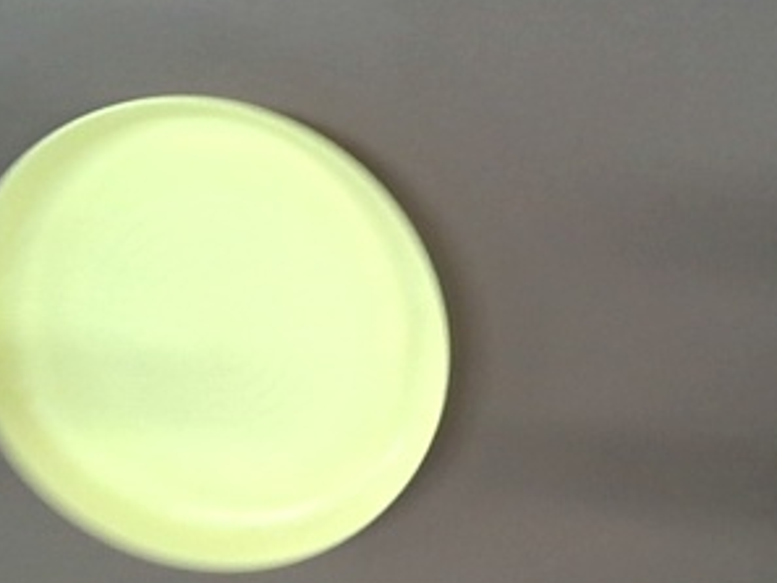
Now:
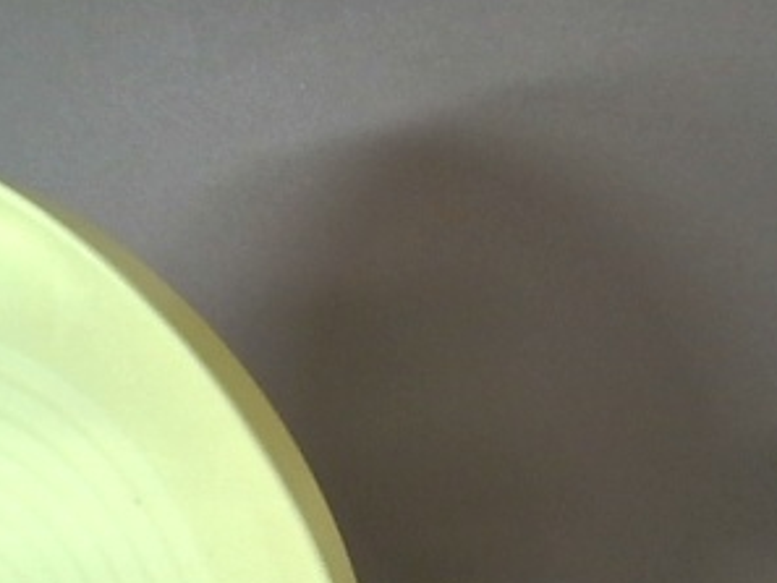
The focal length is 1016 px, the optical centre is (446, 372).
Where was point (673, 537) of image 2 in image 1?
[495, 218]
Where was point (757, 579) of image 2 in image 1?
[547, 266]
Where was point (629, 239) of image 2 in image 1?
out of view
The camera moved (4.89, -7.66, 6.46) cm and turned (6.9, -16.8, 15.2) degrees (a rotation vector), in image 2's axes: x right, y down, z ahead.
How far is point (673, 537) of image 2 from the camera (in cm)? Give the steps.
Same point in image 1: (495, 218)
Lens distortion: small
Corrected for the turn = (495, 218) rotated by (-6.9, 16.8, -15.2) degrees = (772, 288)
Shift in y = 288 - 537 = -249 px
Pixels from centre = 288 - 372 = -84 px
Depth = (focal length * move down - pixels from centre * move ahead) / shift = (1016 * (-7.66) - (-84) * 6.46) / (-249) = (-7782.56 - (-542.64)) / (-249) = -7239.92 / (-249) = 29.1 cm
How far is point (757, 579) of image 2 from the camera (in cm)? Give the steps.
Same point in image 1: (547, 266)
Lens distortion: small
Corrected for the turn = (547, 266) rotated by (-6.9, 16.8, -15.2) degrees = (843, 319)
Shift in y = 319 - 579 = -260 px
Pixels from centre = 319 - 372 = -53 px
Depth = (focal length * move down - pixels from centre * move ahead) / shift = (1016 * (-7.66) - (-53) * 6.46) / (-260) = (-7782.56 - (-342.38)) / (-260) = -7440.18 / (-260) = 28.6 cm
